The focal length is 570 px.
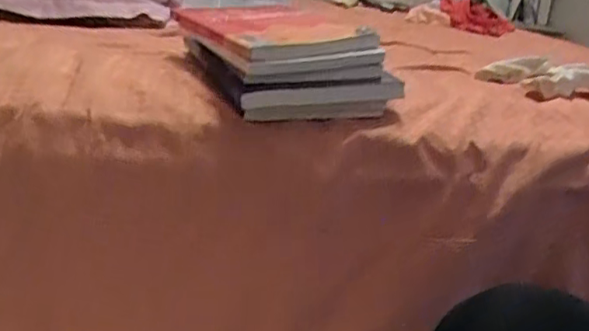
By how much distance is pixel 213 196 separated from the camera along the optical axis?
0.562 meters

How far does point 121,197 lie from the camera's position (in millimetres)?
545

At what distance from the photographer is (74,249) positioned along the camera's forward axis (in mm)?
567

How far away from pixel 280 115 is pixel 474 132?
19.6cm

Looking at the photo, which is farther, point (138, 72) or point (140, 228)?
point (138, 72)

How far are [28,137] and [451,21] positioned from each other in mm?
1231

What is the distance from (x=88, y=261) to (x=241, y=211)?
16.5 cm

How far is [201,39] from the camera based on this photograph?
607 millimetres

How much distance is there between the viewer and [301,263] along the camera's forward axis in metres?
0.575

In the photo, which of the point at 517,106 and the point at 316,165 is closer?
the point at 316,165

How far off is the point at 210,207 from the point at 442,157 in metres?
0.235

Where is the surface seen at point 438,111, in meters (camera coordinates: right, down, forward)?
(0.150, -0.056, 0.589)

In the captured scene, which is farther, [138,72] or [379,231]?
[138,72]

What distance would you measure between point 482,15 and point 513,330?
1.317m

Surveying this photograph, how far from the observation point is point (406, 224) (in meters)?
0.557

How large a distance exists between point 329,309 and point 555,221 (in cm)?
24.4

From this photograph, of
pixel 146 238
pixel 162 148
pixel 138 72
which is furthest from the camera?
pixel 138 72

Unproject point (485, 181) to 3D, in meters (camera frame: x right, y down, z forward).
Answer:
(0.187, 0.016, 0.556)

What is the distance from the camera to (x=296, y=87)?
53.6 cm

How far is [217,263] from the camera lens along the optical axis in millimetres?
600

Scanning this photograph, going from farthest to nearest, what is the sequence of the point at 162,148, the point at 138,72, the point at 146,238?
the point at 138,72
the point at 146,238
the point at 162,148

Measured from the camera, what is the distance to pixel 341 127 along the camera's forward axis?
556 millimetres

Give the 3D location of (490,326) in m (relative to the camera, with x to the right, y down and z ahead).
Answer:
(0.153, 0.126, 0.443)
